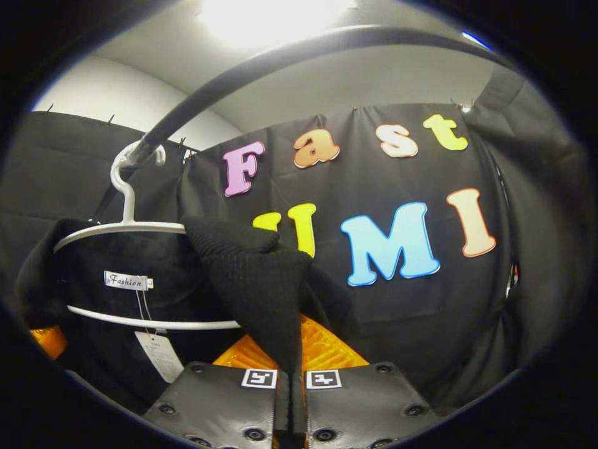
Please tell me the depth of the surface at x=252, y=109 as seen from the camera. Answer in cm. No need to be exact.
roughly 212cm
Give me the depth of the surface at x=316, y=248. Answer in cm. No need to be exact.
roughly 73cm
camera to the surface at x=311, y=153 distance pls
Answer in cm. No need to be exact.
roughly 89cm
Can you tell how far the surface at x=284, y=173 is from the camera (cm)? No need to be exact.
roughly 90cm
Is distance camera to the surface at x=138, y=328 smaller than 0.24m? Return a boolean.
true
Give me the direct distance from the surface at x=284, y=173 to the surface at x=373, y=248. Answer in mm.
roughly 541mm
